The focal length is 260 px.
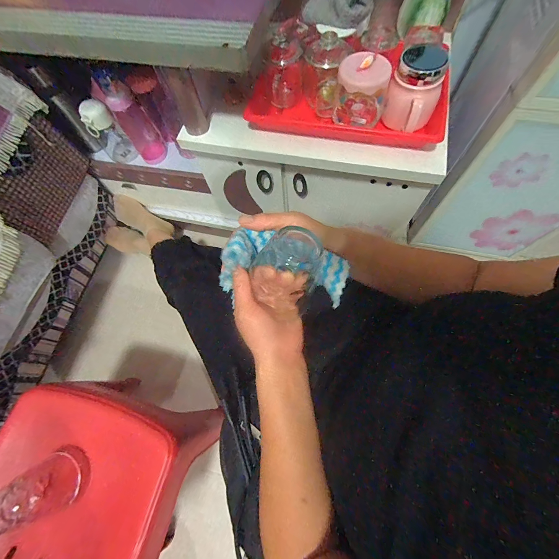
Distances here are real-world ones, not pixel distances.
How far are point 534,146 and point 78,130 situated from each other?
104.7cm

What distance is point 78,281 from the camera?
0.790m

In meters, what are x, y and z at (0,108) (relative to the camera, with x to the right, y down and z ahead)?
(-0.562, -0.344, 0.533)

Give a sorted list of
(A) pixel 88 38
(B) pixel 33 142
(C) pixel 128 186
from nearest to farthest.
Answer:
(A) pixel 88 38 < (B) pixel 33 142 < (C) pixel 128 186

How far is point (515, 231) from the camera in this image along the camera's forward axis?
27.53 inches

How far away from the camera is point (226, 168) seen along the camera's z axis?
2.105ft

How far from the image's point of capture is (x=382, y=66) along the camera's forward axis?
0.450 m

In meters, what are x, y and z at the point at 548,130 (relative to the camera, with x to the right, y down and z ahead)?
(0.470, -0.261, 0.464)

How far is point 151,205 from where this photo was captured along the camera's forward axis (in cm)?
86.5

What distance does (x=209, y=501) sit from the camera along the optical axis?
650 millimetres

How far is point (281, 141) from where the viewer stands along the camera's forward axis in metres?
0.541

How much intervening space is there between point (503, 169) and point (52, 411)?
0.971 meters

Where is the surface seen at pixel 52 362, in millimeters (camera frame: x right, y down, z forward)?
(-618, 225, 721)

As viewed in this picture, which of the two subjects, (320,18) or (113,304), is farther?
(113,304)

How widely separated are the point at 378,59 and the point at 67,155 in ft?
2.482

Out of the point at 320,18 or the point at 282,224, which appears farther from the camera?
the point at 320,18

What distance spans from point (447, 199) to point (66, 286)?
1.058 meters

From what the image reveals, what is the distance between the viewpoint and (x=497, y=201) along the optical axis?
629 millimetres

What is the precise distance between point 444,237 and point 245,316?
0.766 m

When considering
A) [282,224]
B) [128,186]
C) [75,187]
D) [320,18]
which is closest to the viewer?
[282,224]

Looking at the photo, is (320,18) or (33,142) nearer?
(320,18)

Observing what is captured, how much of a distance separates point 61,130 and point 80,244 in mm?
294

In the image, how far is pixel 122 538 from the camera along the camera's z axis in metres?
0.455
